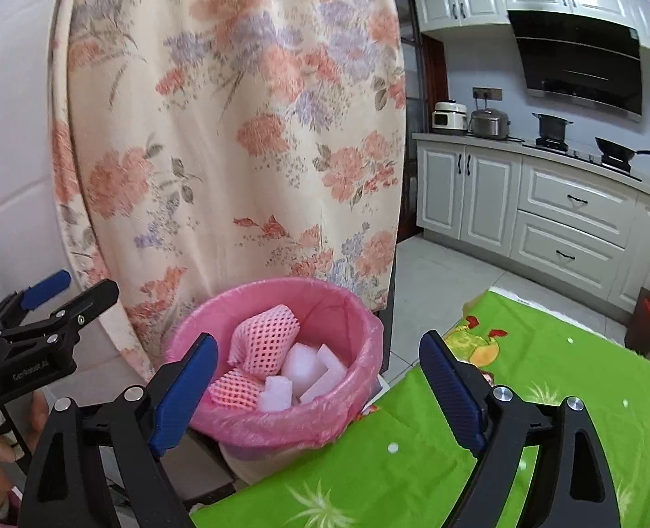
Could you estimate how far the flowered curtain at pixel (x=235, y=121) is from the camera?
Close to 376 mm.

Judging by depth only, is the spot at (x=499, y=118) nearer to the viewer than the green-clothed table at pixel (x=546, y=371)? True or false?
false

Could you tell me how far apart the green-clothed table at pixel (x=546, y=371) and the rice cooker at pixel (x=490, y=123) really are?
I'd say 1744 mm.

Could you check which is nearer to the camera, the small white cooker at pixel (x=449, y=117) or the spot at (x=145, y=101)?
Pretty sure it's the spot at (x=145, y=101).

